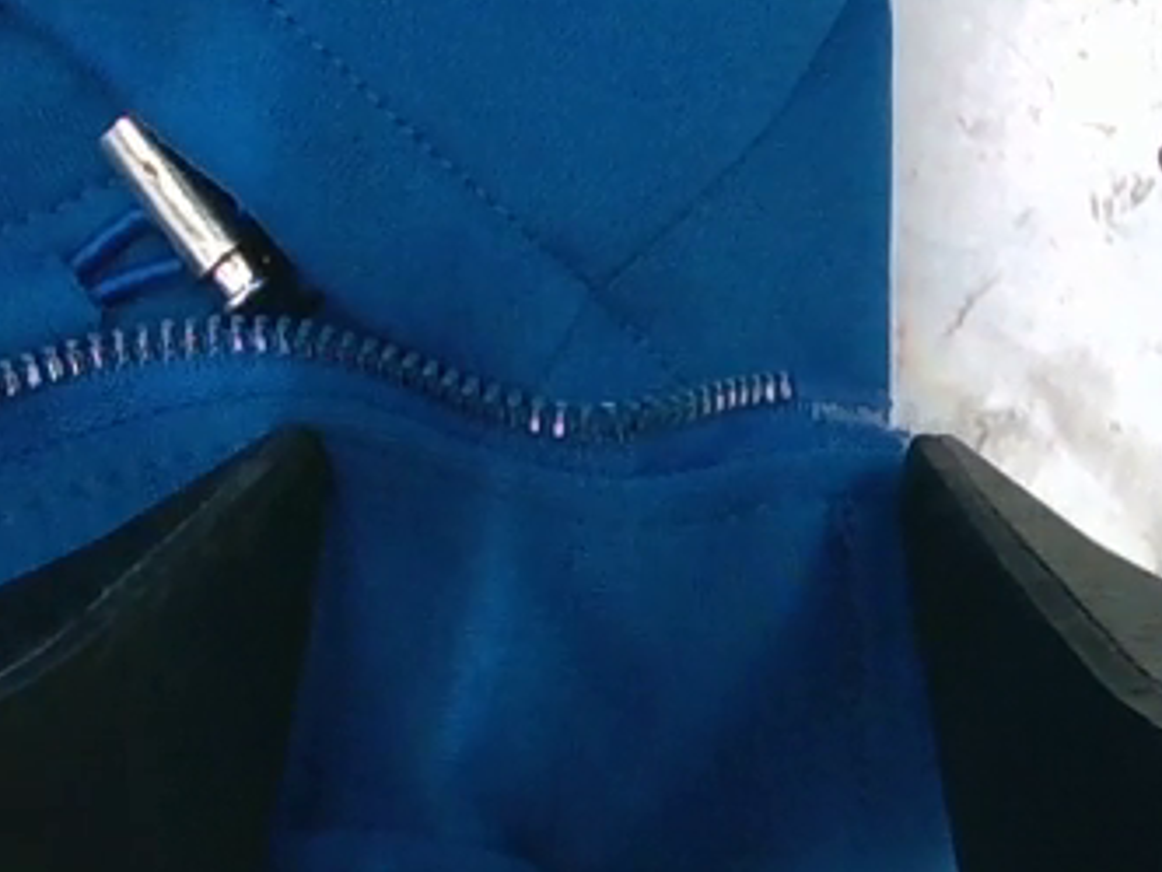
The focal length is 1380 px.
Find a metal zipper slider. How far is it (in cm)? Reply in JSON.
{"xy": [208, 232], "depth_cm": 14.1}
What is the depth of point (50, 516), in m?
0.136
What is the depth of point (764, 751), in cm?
15.4
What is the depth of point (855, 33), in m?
0.155
